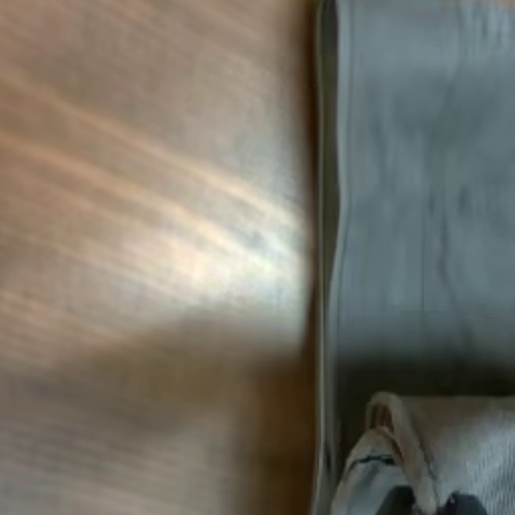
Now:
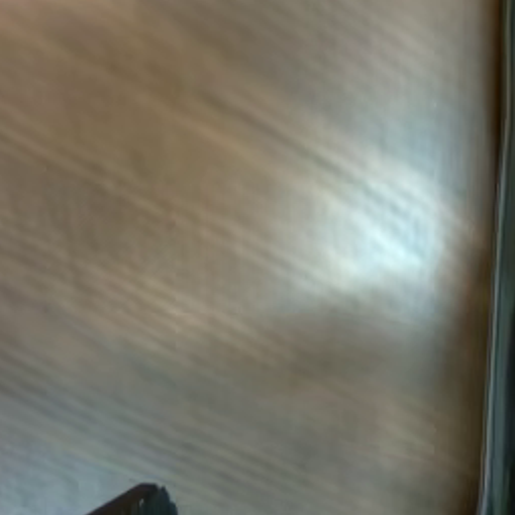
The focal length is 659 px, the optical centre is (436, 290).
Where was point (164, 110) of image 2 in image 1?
[9, 141]
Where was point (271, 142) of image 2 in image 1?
[114, 164]
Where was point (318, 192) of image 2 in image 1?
[162, 205]
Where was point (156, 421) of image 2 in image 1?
[25, 425]
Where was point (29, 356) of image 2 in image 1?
out of view
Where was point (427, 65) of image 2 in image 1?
[249, 91]
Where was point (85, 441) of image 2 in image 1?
out of view
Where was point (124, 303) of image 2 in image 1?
out of view
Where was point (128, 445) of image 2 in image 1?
out of view
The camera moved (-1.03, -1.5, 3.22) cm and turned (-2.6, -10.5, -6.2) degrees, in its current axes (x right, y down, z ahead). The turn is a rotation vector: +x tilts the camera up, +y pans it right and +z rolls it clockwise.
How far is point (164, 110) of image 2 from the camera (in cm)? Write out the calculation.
Match in image 1: (9, 141)
Lens distortion: too large to triangulate
Depth by eye: about 15.4 cm
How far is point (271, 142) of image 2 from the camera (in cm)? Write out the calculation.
Match in image 1: (114, 164)
Lens distortion: small
With the camera's turn undone = (114, 164) rotated by (2.6, 10.5, 6.2) degrees = (266, 116)
Parallax in y = 116 - 142 = -26 px
Pixels from centre = 116 - 290 = -174 px
Depth = (focal length * move down - pixels from centre * move ahead) / parallax = (659 * (-1.5) - (-174) * 3.22) / (-26) = (-988.5 - (-560.28)) / (-26) = -428.22 / (-26) = 16.5 cm
